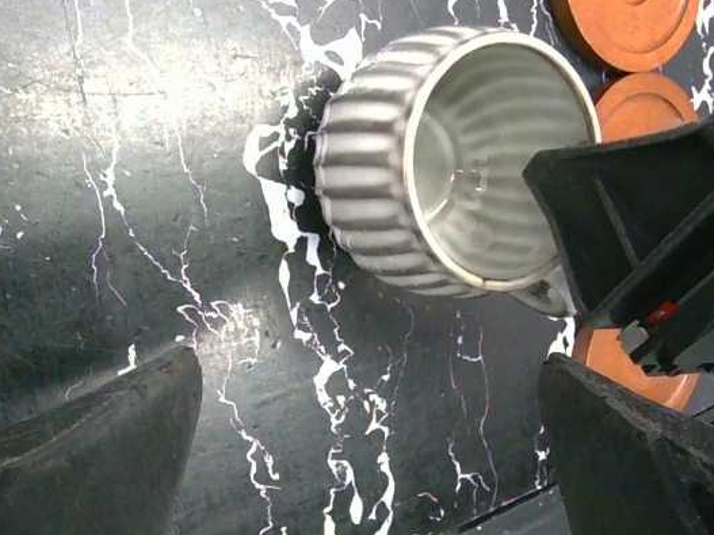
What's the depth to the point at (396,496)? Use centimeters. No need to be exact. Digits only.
29
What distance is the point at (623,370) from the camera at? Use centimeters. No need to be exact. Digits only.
34
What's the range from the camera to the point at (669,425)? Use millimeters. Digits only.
93
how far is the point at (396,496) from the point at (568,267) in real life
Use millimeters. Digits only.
157
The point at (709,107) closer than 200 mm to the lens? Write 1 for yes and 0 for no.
0
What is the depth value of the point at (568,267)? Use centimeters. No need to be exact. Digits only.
19
